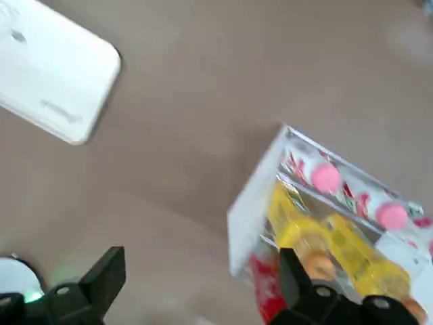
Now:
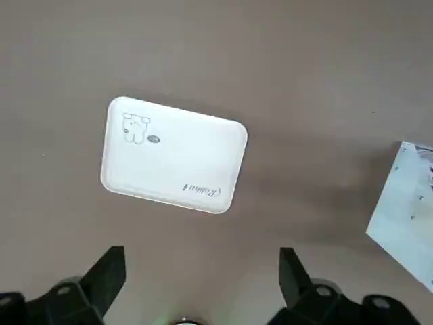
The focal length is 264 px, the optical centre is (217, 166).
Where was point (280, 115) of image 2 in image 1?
[163, 55]
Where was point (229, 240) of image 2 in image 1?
[81, 178]
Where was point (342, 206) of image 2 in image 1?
[209, 177]
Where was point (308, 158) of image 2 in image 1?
[183, 113]
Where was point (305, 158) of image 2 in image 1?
[180, 111]
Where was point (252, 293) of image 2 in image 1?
[95, 247]
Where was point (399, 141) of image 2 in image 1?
[279, 124]
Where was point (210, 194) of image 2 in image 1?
[70, 120]
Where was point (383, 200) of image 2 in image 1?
[251, 182]
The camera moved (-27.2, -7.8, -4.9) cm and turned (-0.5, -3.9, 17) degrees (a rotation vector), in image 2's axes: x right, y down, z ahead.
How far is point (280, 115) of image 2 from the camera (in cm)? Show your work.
Same point in image 1: (163, 55)
Lens distortion: small
Corrected for the turn = (163, 55) rotated by (0.5, 3.9, -17) degrees = (151, 72)
Parallax in x = 151 - 280 = -129 px
Pixels from centre = 151 - 217 = -66 px
Depth = (focal length * move right - pixels from centre * move ahead) / parallax = (264 * (-27.2) - (-66) * (-4.9)) / (-129) = (-7180.8 - 323.4) / (-129) = -7504.2 / (-129) = 58.2 cm
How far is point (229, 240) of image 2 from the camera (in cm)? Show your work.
Same point in image 1: (81, 178)
Lens distortion: small
Corrected for the turn = (81, 178) rotated by (0.5, 3.9, -17) degrees = (112, 211)
Parallax in x = 112 - 229 = -117 px
Pixels from centre = 112 - 217 = -105 px
Depth = (focal length * move right - pixels from centre * move ahead) / parallax = (264 * (-27.2) - (-105) * (-4.9)) / (-117) = (-7180.8 - 514.5) / (-117) = -7695.3 / (-117) = 65.8 cm
